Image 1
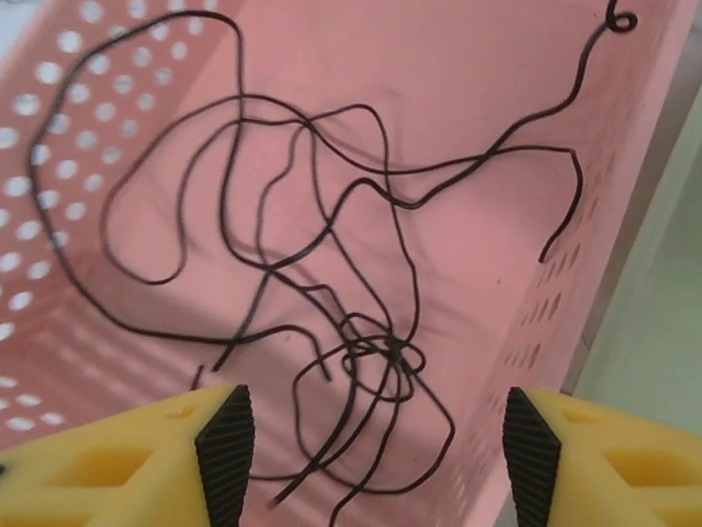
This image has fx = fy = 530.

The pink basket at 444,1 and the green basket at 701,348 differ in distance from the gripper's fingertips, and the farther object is the pink basket.
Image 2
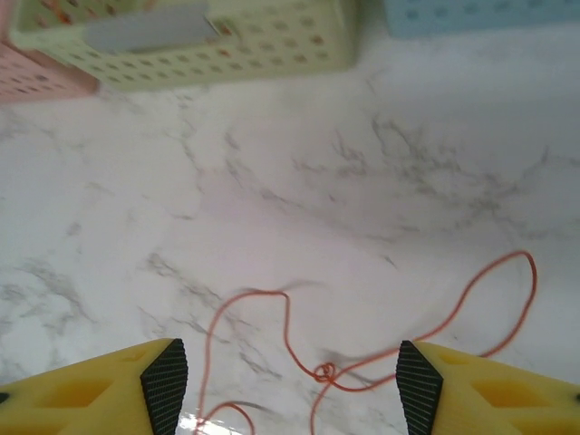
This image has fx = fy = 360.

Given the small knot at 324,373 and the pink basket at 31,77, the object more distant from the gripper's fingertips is the pink basket.
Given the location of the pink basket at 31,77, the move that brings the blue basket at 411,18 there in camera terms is 266 millimetres left, 4 millimetres down and 72 millimetres forward.
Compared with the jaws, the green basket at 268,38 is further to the left in the image.
